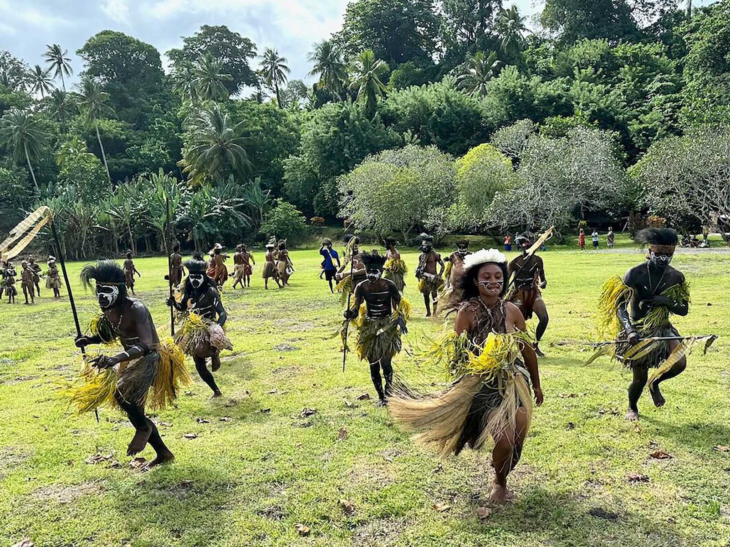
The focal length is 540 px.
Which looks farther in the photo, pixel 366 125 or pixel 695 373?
pixel 366 125

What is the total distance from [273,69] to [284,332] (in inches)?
2631

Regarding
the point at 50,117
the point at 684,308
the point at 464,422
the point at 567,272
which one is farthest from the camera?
the point at 50,117

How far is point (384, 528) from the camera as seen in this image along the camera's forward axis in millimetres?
4193

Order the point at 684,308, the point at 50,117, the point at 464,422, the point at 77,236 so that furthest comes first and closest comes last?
the point at 50,117 → the point at 77,236 → the point at 684,308 → the point at 464,422

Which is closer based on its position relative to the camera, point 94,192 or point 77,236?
point 77,236

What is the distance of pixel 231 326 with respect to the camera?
13141 millimetres

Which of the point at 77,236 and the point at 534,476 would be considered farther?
the point at 77,236

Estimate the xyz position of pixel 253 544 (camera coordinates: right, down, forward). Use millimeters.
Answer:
(-844, 2061, 4080)

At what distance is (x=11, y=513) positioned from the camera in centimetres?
473

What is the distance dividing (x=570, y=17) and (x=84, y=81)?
5949 cm

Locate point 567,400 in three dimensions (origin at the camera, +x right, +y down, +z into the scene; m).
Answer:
(2.53, 1.59, 6.68)

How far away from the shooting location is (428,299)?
13.8 metres

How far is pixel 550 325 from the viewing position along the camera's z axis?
36.3ft

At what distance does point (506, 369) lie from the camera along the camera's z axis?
4.11 meters

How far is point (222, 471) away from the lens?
208 inches

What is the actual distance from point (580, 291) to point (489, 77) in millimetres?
50608

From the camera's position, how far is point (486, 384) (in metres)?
4.14

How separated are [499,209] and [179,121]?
148 ft

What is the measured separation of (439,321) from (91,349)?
698cm

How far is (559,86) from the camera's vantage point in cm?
5047

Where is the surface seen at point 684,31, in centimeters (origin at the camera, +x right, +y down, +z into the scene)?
(3115, -2357, 5279)

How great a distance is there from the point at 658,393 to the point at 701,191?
30809 mm
